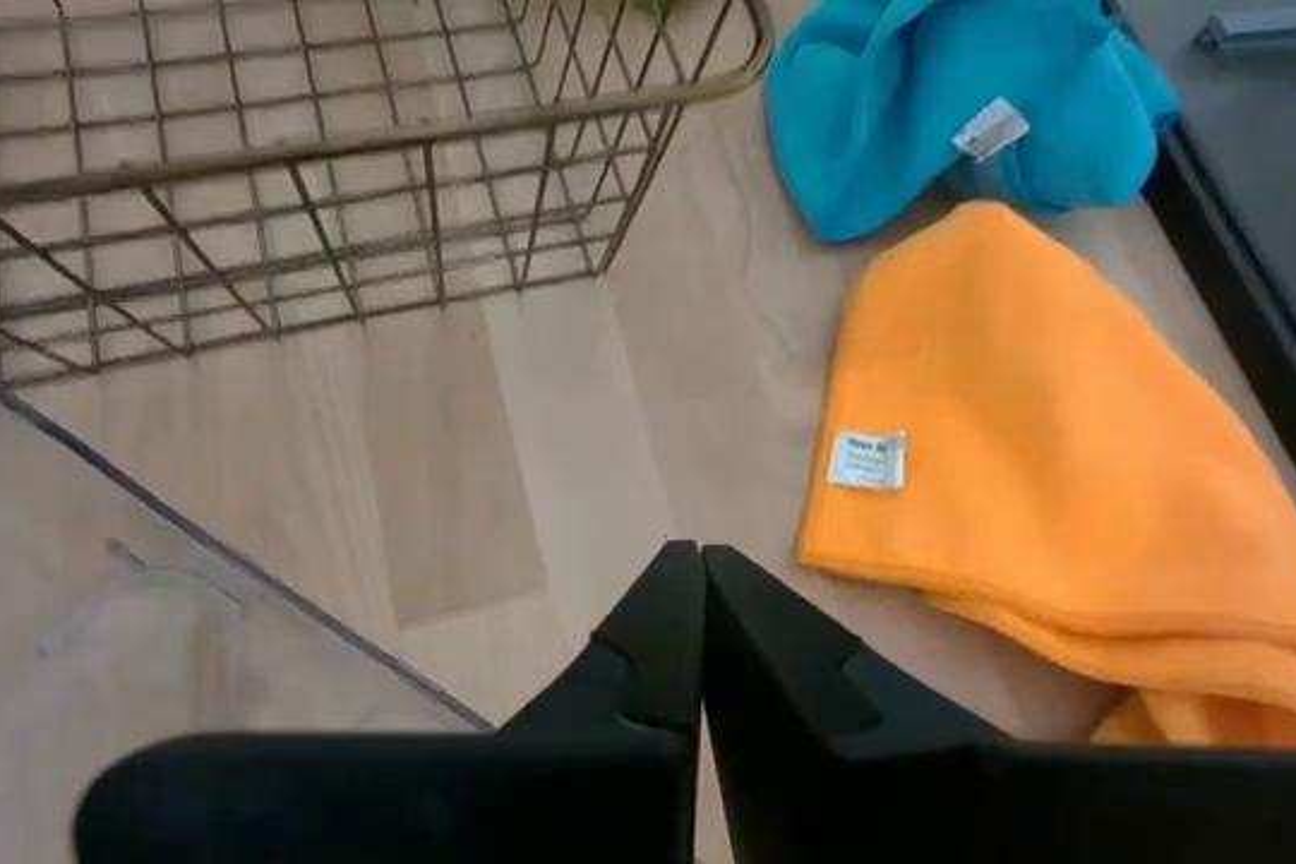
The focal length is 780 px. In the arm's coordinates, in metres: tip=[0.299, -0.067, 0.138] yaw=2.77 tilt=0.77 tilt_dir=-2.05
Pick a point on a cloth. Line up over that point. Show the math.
Cloth: pixel (894, 68)
Where the gripper would land: (620, 678)
Error right in the picture ≈ 0.093 m
Error up in the picture ≈ 0.209 m
Picture right, in the arm's axes = (cos(yaw), sin(yaw)) = (cos(2.77), sin(2.77)) = (-0.932, 0.363)
Picture up, in the arm's axes = (-sin(yaw), cos(yaw)) = (-0.363, -0.932)
Move = error right * picture right + error up * picture up = 0.093 * (-0.932, 0.363) + 0.209 * (-0.363, -0.932) = (-0.163, -0.161) m
New position = tip + move = (0.299, -0.067) + (-0.163, -0.161) = (0.136, -0.228) m
Length of the move = sqrt((-0.163)^2 + (-0.161)^2) = 0.229 m
Lined up before moving (within 0.02 m)? 0.229 >= 0.02, so no
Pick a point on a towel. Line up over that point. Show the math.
Towel: pixel (1047, 488)
Where the gripper would land: (620, 678)
Error right in the picture ≈ 0.135 m
Error up in the picture ≈ 0.057 m
Picture right, in the arm's axes = (cos(yaw), sin(yaw)) = (cos(2.77), sin(2.77)) = (-0.932, 0.363)
Picture up, in the arm's axes = (-sin(yaw), cos(yaw)) = (-0.363, -0.932)
Move = error right * picture right + error up * picture up = 0.135 * (-0.932, 0.363) + 0.057 * (-0.363, -0.932) = (-0.147, -0.004) m
New position = tip + move = (0.299, -0.067) + (-0.147, -0.004) = (0.152, -0.071) m
Length of the move = sqrt((-0.147)^2 + (-0.004)^2) = 0.147 m
Lined up before moving (within 0.02 m)? 0.147 >= 0.02, so no
